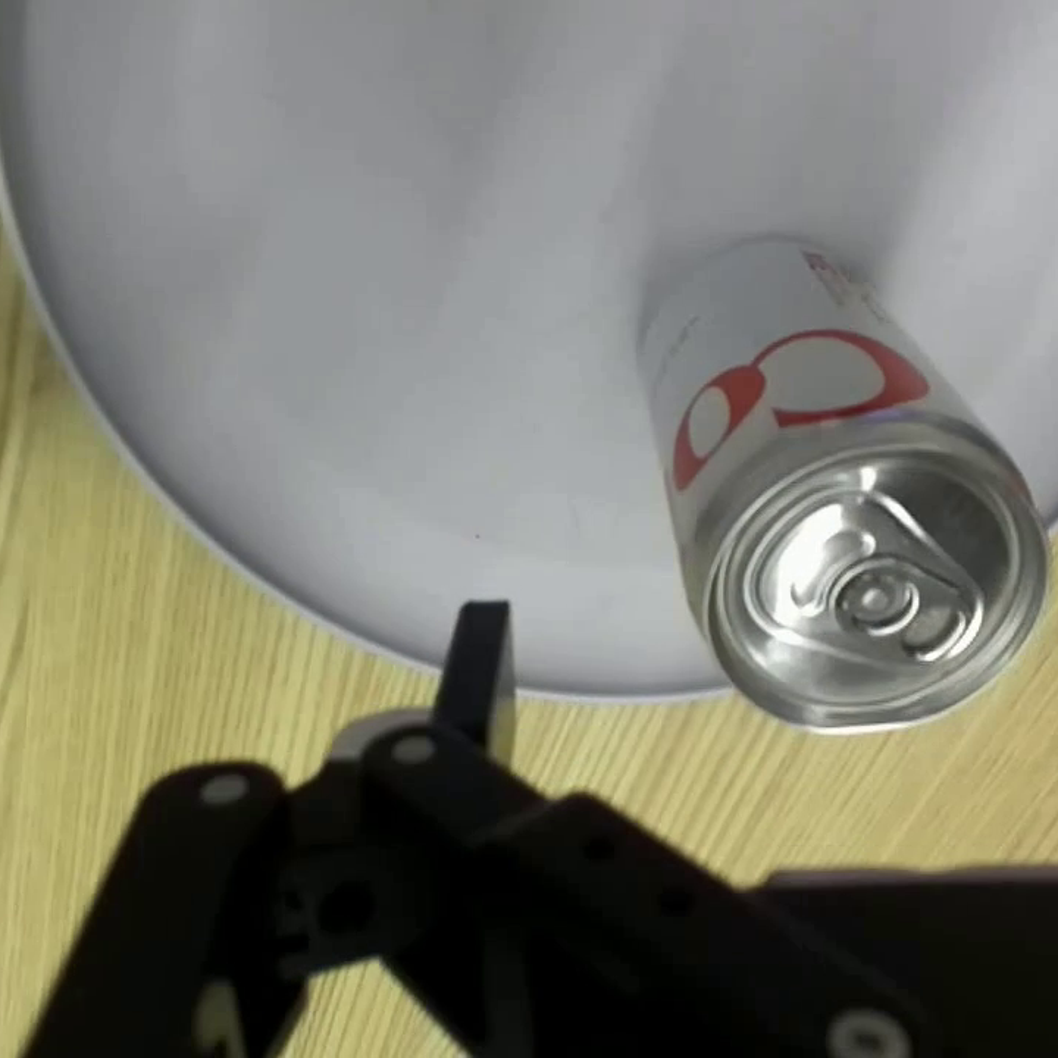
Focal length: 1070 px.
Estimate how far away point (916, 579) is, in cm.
16.4
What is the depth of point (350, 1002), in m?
0.377
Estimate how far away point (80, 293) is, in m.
0.238
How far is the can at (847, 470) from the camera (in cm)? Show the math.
Physical size ≈ 5.3 cm
Opposite edges: (688, 599), (951, 386)
Size in the image = √((951 − 688)² + (599 − 386)²) = 338 px
Distance from the camera = focal length × physical size / size in the image = 1070 × 5.3 / 338 = 16.8 cm
